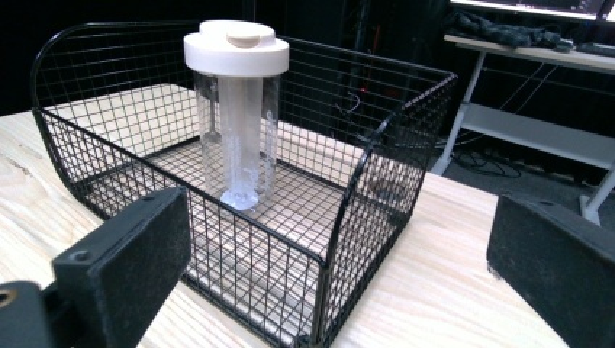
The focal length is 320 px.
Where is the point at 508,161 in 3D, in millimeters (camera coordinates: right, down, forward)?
(1314, -79, 2045)

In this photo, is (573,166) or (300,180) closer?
(300,180)

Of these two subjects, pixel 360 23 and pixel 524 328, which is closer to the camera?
pixel 524 328

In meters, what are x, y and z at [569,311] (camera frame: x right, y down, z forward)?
(0.055, 0.029, 0.066)

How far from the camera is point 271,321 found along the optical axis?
9.07 inches

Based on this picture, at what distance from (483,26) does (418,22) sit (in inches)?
11.22

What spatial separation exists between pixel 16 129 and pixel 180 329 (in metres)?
0.438

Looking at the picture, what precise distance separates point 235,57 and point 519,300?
1.032 ft

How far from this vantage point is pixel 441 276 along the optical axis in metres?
0.293

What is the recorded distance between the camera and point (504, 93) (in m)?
1.665

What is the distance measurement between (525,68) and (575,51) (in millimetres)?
348

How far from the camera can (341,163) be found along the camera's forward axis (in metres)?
0.452

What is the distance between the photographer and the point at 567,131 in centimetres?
158.2

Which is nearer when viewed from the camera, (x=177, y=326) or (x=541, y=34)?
(x=177, y=326)

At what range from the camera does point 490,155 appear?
2.081m

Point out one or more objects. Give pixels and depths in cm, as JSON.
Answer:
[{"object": "jar", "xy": [237, 109], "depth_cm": 25.6}]

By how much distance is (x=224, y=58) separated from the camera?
0.753 feet

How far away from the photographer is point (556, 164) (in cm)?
194.4
